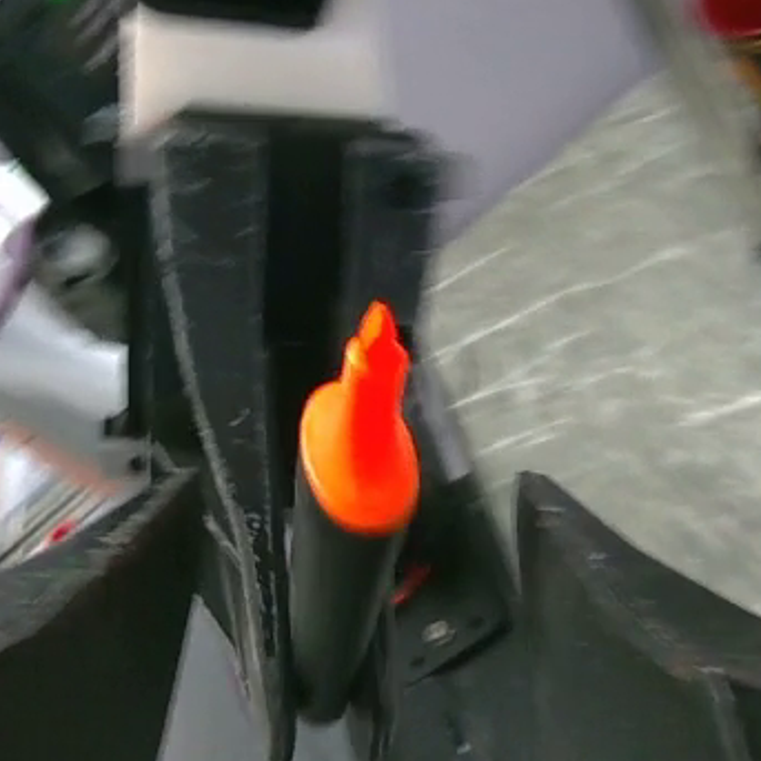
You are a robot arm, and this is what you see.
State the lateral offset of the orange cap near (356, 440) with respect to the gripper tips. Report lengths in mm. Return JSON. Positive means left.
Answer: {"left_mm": -1}
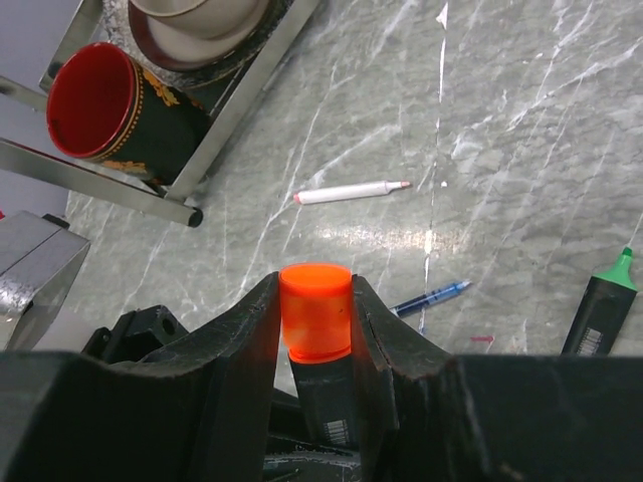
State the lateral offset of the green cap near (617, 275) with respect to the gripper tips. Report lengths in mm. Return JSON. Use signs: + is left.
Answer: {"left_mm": -202}
